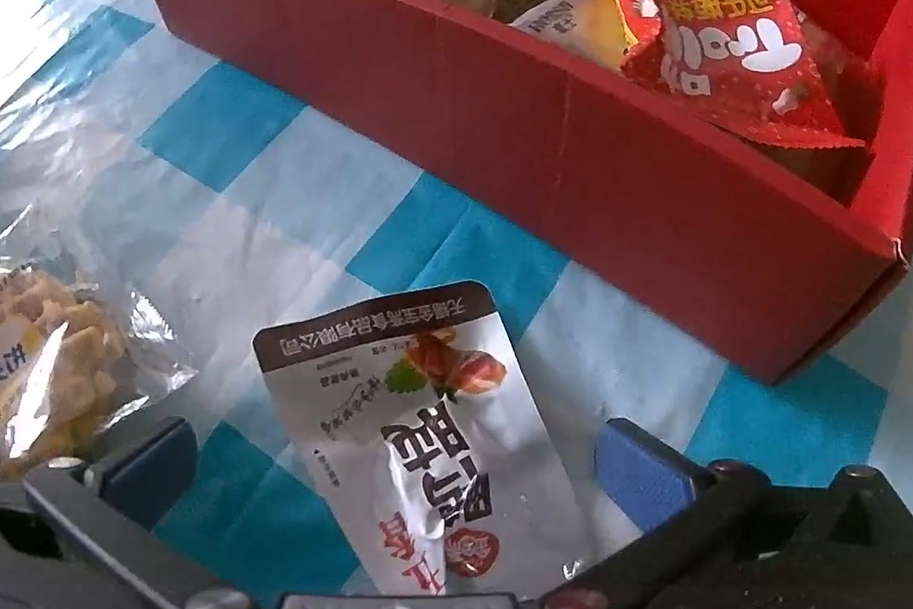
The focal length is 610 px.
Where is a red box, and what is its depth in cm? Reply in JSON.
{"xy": [764, 266], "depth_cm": 11.7}
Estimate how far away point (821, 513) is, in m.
0.065
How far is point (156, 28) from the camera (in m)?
0.260
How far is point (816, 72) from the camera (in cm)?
14.2
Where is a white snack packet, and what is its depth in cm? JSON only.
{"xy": [405, 403], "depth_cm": 14.9}
